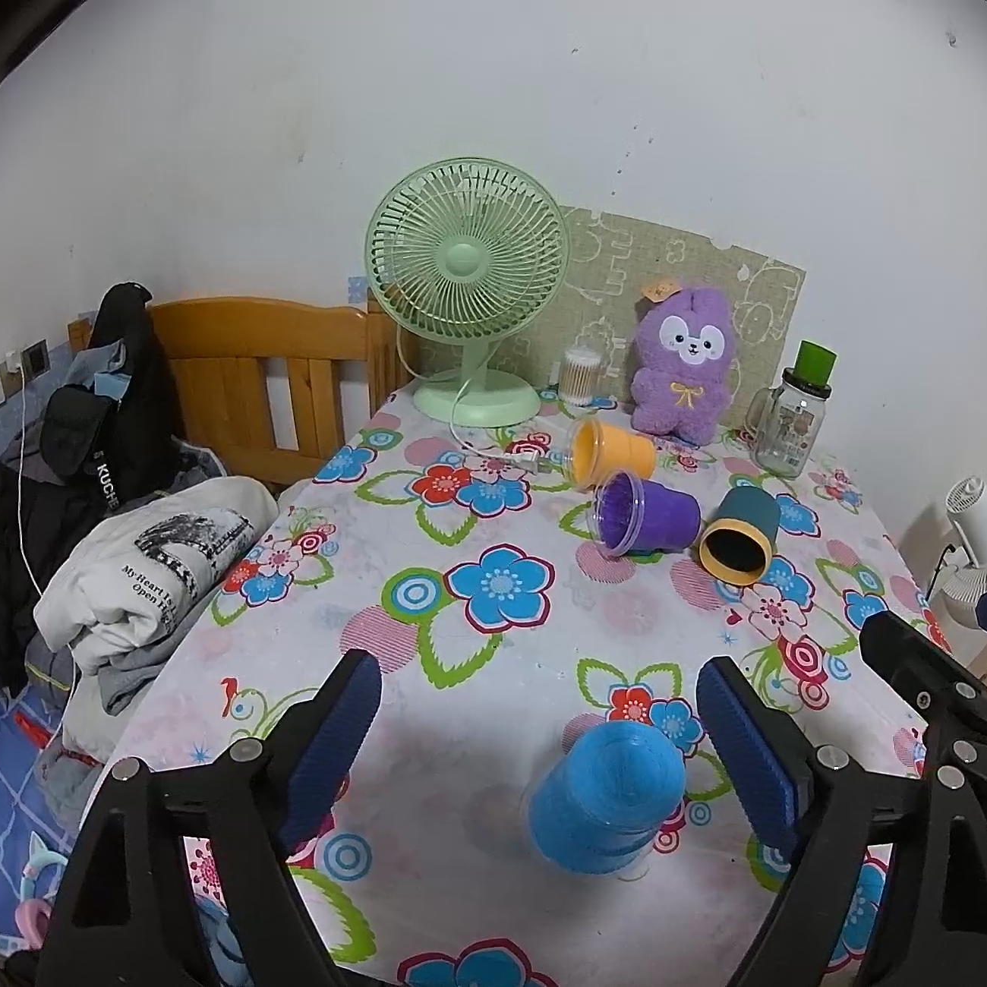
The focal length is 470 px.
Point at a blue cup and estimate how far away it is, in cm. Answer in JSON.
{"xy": [600, 807], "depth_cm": 16.2}
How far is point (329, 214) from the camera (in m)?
0.56
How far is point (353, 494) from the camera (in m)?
0.43
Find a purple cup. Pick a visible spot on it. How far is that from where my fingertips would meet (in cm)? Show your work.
Where the fingertips would meet: at (533, 649), depth ~ 13.1 cm
Purple cup: at (634, 515), depth ~ 36.2 cm
Forward = object depth - fingertip depth = 36.2 - 13.1 = 23.1 cm
Right of the fingertips ~ 7.9 cm
Down from the fingertips ~ -4.4 cm
Distance = sqrt(forward**2 + right**2 + down**2) = sqrt(23.1**2 + 7.9**2 + (-4.4)**2) = 24.8 cm
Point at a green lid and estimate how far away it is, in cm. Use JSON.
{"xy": [815, 361], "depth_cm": 49.1}
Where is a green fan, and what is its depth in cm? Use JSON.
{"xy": [469, 241], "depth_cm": 40.0}
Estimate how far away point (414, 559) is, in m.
0.38
